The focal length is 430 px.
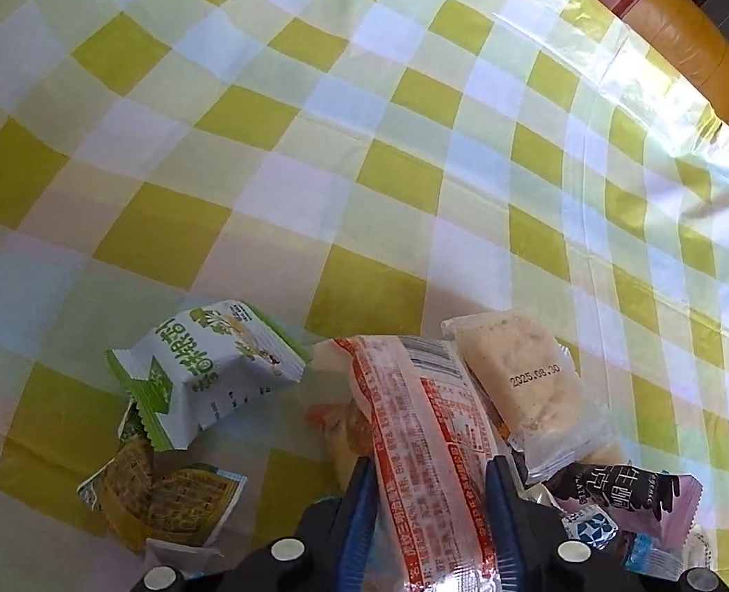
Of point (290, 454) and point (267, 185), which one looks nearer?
point (290, 454)

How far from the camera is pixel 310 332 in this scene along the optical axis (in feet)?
0.640

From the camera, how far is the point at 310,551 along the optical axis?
0.072m

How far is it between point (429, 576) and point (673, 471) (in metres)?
0.257

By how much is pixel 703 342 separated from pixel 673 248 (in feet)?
0.357

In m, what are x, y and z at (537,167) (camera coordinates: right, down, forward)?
(0.149, -0.119, 0.349)

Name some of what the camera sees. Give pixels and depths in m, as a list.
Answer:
- yellow-green packet [160, 501]: 0.106 m
- orange chair [695, 49]: 0.856 m
- green-and-white packet [202, 376]: 0.134 m
- checked table [362, 146]: 0.284 m
- pale cracker packet [529, 390]: 0.163 m

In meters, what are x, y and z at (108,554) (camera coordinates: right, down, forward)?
(-0.100, 0.087, 0.116)

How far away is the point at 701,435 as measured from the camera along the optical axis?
26.3 centimetres

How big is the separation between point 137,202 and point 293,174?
9.3 cm

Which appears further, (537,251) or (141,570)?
(537,251)

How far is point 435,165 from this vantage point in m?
0.302

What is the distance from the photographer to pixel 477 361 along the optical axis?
6.66 inches

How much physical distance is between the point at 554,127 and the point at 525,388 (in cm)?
32.2

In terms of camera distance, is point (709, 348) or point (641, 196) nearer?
point (709, 348)

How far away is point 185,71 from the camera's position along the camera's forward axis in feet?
0.832

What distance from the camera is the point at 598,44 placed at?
372 mm

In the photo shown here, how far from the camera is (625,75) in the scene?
0.384m
